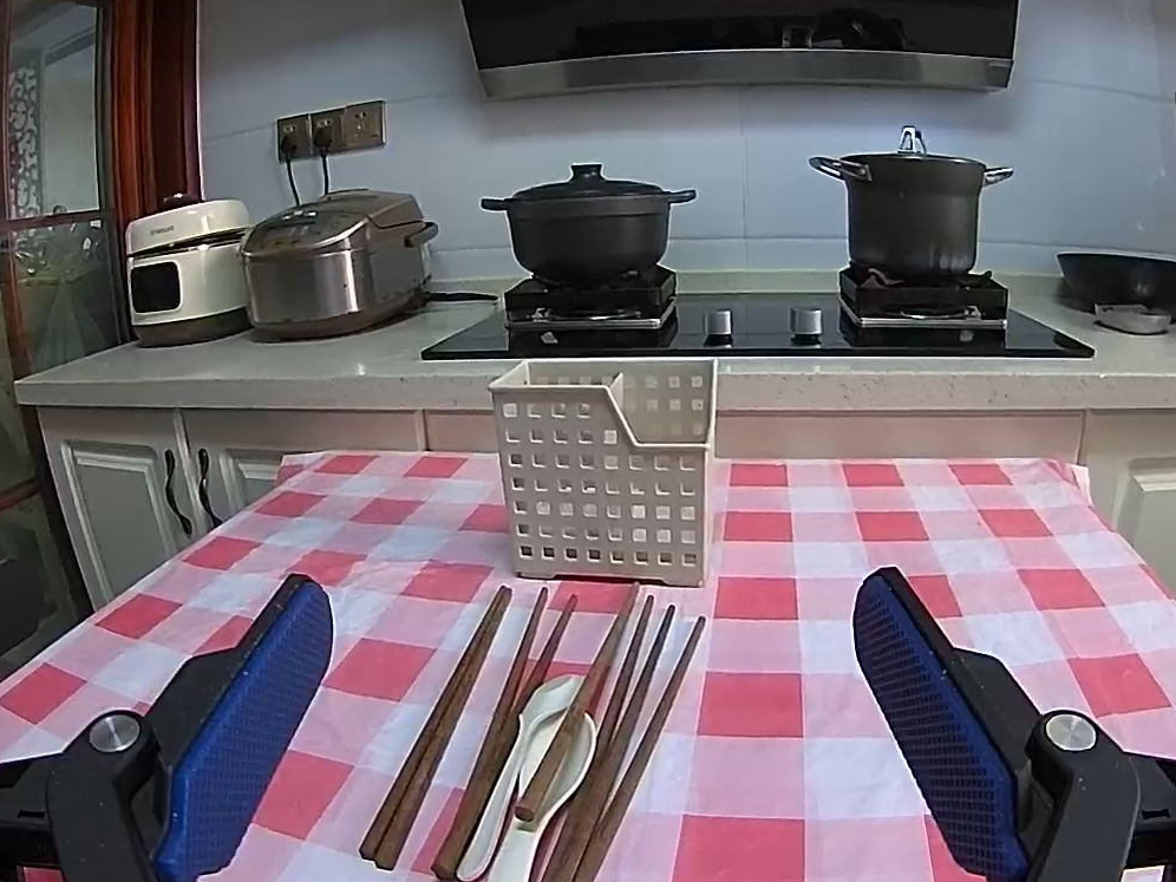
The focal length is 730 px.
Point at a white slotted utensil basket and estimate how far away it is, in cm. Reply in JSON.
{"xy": [605, 448], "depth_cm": 48.0}
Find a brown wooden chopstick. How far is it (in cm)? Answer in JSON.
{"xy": [632, 778], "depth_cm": 31.6}
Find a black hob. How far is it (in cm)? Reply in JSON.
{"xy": [782, 337], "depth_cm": 82.4}
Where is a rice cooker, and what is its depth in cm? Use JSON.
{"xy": [185, 278], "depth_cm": 107.7}
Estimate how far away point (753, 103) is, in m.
1.181
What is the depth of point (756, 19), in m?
1.017
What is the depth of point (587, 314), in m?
0.962
